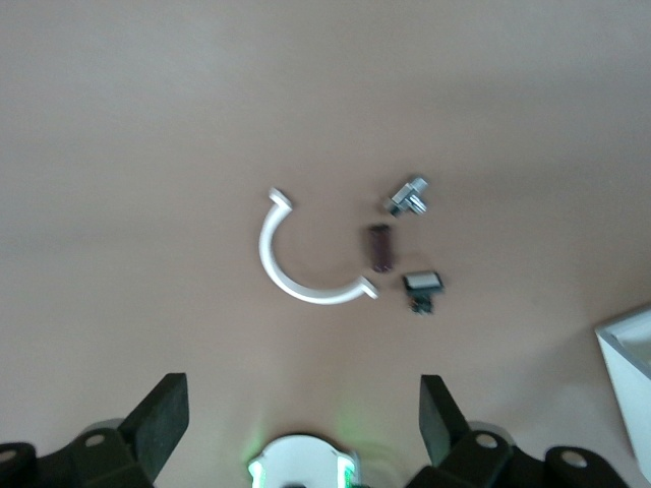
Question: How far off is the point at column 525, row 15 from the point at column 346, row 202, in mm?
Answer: 290

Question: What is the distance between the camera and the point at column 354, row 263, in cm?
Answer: 55.5

